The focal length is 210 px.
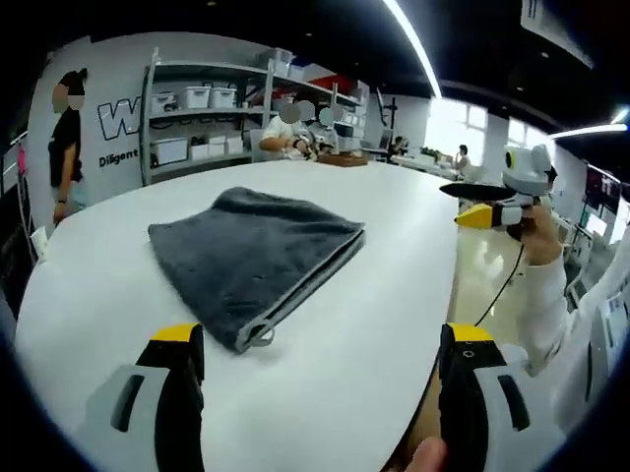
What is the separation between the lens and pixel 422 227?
1.644 feet

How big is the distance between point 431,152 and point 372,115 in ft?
9.164

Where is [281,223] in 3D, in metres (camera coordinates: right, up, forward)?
(-0.080, 0.026, 0.433)

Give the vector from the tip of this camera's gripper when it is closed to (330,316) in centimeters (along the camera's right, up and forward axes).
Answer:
(1.6, -4.4, 10.9)

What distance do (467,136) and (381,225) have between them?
585.3 centimetres

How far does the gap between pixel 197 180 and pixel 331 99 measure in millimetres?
3440

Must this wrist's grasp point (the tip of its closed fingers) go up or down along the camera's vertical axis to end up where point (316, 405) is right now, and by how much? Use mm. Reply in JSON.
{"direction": "down", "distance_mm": 94}

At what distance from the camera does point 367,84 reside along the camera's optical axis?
4.462m

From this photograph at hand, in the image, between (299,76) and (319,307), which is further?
(299,76)

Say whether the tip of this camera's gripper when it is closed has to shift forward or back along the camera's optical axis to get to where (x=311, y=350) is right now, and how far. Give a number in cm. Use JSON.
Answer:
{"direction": "forward", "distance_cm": 6.4}

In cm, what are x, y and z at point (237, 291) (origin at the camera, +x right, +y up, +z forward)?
(-9.9, -6.8, 23.4)

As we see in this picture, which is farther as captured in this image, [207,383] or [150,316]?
[150,316]

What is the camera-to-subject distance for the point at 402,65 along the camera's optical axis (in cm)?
306.6

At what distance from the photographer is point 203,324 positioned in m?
0.194

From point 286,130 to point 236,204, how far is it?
1.383 m

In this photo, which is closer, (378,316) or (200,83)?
(378,316)

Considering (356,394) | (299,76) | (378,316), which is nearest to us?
(356,394)

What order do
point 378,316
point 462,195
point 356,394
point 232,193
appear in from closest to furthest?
point 356,394, point 378,316, point 462,195, point 232,193

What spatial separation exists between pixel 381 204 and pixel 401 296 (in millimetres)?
429

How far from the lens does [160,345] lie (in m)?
0.065

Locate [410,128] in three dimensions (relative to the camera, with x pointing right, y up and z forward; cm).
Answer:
(267.8, 314.5, 507.8)

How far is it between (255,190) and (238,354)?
0.598 m

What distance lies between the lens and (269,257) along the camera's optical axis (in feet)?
1.027

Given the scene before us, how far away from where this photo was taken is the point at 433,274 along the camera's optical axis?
0.317 metres

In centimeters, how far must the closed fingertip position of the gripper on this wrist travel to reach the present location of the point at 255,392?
10.3

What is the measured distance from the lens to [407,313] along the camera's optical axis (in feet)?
0.787

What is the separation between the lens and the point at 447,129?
4.377 meters
